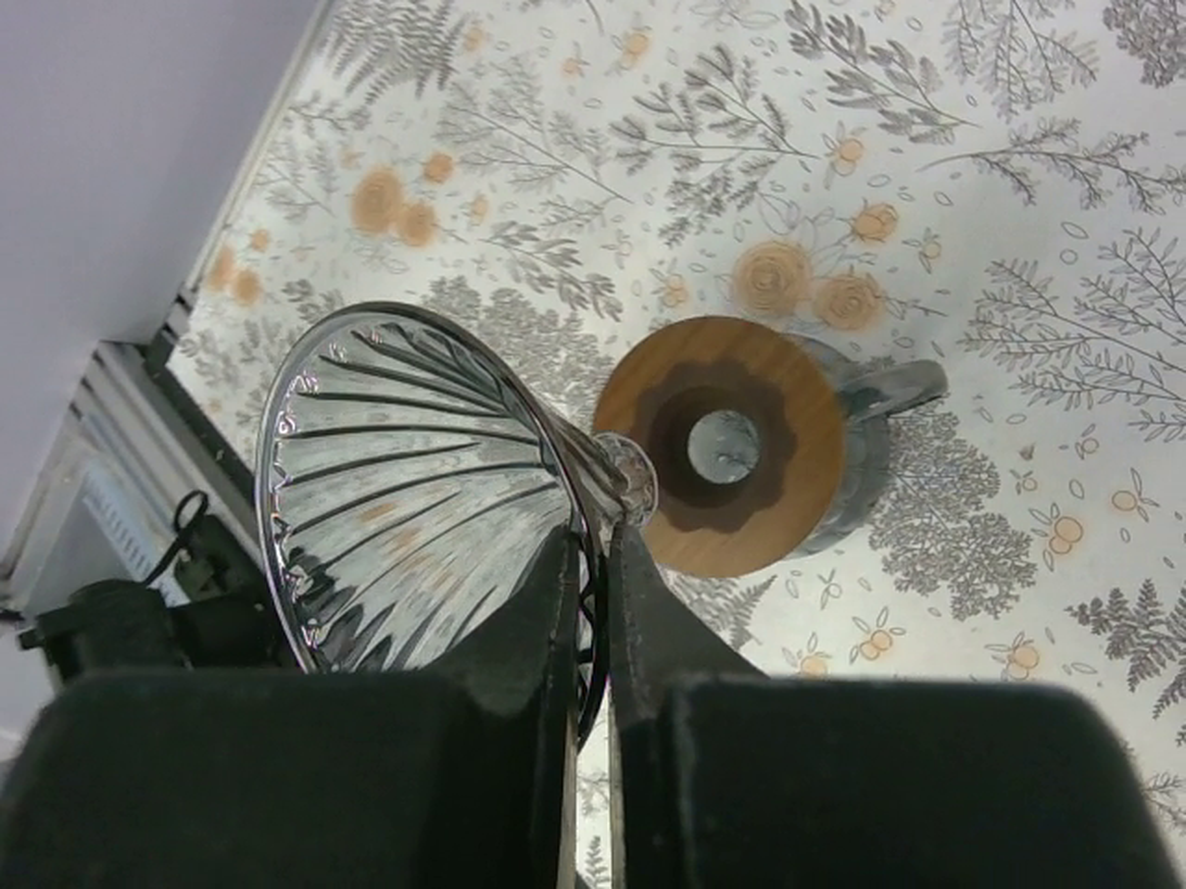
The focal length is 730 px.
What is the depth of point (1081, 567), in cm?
31.2
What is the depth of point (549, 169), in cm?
42.9
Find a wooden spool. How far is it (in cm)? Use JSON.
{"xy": [706, 365], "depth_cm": 27.6}
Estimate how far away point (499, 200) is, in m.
0.446
